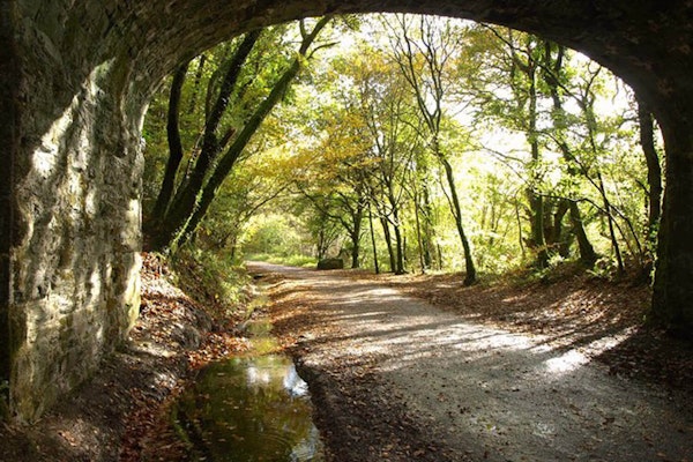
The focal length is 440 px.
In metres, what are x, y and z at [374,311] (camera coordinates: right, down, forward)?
(0.70, 2.00, 11.02)

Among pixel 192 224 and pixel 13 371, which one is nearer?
pixel 13 371

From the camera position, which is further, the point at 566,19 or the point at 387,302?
the point at 387,302

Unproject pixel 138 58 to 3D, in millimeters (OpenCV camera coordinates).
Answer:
(-2368, -1961, 5035)

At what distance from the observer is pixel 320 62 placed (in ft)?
48.6

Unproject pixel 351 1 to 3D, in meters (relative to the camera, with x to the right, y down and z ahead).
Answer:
(0.06, -2.82, 5.46)

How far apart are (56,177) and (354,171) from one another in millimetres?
22150

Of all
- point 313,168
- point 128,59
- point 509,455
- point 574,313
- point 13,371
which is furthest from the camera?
point 313,168

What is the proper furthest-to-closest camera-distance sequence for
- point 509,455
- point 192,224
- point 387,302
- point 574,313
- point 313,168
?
point 313,168 > point 387,302 > point 192,224 > point 574,313 > point 509,455

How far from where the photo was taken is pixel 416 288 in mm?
15617

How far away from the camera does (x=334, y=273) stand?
25.4 meters

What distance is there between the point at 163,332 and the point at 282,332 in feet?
10.1

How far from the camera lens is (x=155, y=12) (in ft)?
14.9

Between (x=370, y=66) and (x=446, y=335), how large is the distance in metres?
15.9

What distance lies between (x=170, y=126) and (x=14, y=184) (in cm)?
691

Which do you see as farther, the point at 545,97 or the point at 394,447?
the point at 545,97

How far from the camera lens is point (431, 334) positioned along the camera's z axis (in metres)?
8.18

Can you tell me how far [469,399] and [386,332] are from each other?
3.57m

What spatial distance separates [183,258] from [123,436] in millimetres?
7022

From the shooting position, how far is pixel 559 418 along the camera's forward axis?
175 inches

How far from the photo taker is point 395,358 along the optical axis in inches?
263

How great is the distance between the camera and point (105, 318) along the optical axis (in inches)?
200

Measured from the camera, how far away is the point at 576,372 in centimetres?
570
